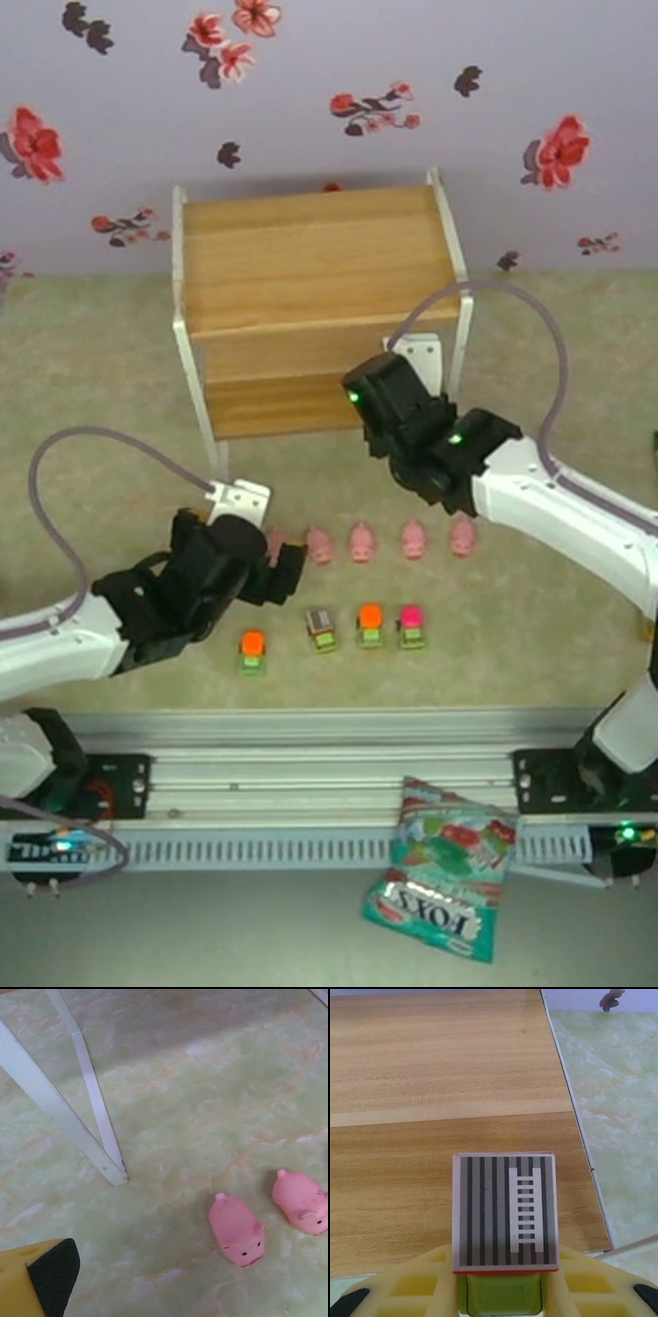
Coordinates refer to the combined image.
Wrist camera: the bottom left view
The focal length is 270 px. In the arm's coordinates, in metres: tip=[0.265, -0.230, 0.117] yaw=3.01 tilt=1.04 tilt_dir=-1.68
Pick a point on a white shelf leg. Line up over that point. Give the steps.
White shelf leg: at (54, 1105)
Going straight down, the gripper lands at: (211, 1271)
Error right in the picture ≈ -0.076 m
Error up in the picture ≈ 0.063 m
Picture right, in the arm's axes = (cos(yaw), sin(yaw)) = (cos(3.01), sin(3.01)) = (-0.991, 0.131)
Picture up, in the arm's axes = (-sin(yaw), cos(yaw)) = (-0.131, -0.991)
Move = error right × picture right + error up × picture up = -0.076 × (-0.991, 0.131) + 0.063 × (-0.131, -0.991) = (0.067, -0.072) m
Target = tip + move = (0.265, -0.230) + (0.067, -0.072) = (0.332, -0.302) m
Length of the move = √(0.067² + (-0.072)²) = 0.098 m
Lined up to begin with (within 0.02 m)? 0.098 ≥ 0.02, so no
